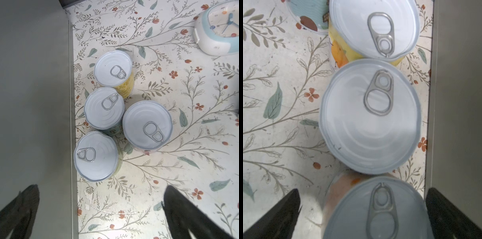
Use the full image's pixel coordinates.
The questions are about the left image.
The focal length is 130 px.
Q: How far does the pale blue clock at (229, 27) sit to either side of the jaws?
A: Just about 0.243 m to the right.
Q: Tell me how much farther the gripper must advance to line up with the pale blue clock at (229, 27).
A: That'd be 0.229 m.
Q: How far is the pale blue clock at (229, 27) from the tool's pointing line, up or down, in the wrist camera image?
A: 0.114 m up relative to the gripper axis.
